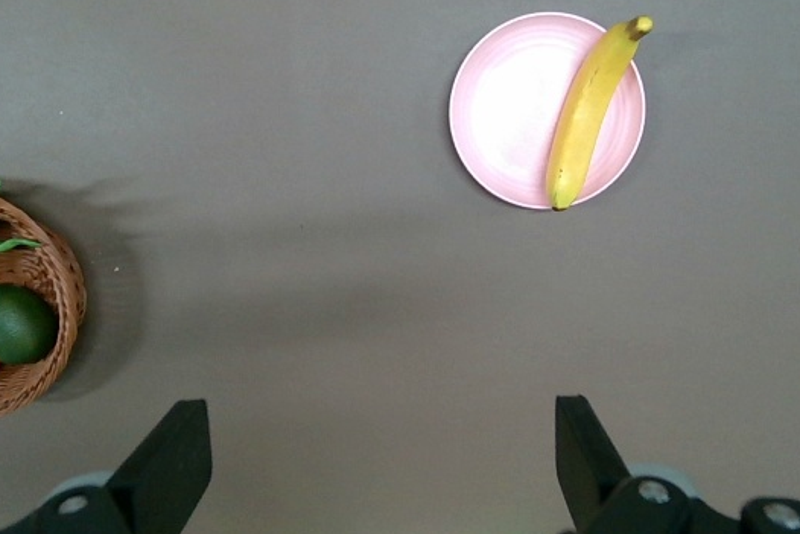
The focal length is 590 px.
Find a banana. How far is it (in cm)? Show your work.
Pixel: (603, 69)
Opposite edges: (549, 198), (626, 21)
Apparent span = √((626 − 549)² + (198 − 21)²) = 193 px
True span ≈ 18.1 cm
Depth = focal length × true span / apparent span = 590 × 18.1 / 193 = 55.3 cm
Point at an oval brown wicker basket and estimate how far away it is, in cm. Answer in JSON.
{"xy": [47, 267], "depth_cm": 58.1}
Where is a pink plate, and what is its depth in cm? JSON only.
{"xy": [511, 84], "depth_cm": 60.8}
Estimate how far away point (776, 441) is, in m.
0.650
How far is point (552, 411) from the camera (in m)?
0.654
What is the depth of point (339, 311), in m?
0.649
